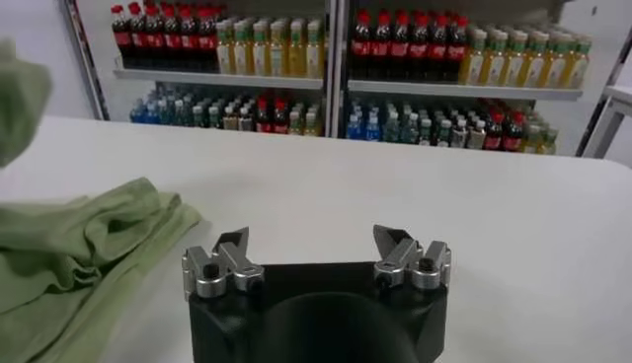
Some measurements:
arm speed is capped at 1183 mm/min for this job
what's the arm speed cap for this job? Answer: 1183 mm/min
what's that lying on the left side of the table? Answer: a crumpled green cloth
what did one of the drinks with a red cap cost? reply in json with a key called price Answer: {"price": "can't tell from the photo"}
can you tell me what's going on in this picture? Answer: a gripper is over a white table with some green cloth on the left, and shelves full of bottled drinks stand behind it.
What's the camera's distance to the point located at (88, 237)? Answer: about 0.3m
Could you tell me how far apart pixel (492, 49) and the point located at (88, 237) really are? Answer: about 1.3m
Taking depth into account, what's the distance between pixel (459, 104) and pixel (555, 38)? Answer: about 0.4m
